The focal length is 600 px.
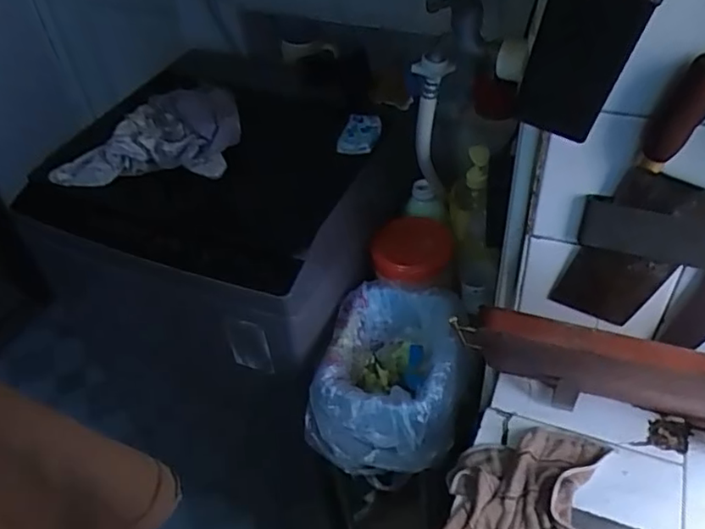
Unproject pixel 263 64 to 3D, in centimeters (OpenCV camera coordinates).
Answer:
(-15.4, -35.0, 104.9)

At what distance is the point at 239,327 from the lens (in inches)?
32.78

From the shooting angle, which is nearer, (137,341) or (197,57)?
(197,57)

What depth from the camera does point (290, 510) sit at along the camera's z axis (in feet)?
4.180

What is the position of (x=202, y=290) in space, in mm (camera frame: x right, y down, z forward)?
(-201, 35, 814)

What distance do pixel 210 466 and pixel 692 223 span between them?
3.547 ft

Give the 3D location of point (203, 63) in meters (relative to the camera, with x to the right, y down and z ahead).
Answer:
(-0.280, -0.381, 1.144)

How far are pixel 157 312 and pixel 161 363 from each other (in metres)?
0.150

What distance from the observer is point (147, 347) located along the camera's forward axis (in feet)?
5.836

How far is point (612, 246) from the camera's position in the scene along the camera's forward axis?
0.577 m

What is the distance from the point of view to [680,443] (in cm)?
67.1

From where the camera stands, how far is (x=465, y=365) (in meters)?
0.817

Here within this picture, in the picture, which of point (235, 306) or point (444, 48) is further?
point (235, 306)

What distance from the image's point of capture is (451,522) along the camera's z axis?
626 mm

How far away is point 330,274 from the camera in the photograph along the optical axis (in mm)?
864

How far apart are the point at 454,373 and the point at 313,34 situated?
0.706 m

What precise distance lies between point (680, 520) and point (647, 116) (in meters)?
0.422

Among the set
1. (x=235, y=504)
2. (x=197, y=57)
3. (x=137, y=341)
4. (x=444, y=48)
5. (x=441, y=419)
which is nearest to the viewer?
(x=444, y=48)

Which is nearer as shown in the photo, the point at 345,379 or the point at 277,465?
the point at 345,379

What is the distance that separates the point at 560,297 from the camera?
25.81 inches

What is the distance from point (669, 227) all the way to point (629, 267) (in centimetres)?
6.4

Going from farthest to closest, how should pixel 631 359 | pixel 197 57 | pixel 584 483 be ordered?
pixel 197 57
pixel 584 483
pixel 631 359

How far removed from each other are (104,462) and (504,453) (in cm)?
47.3
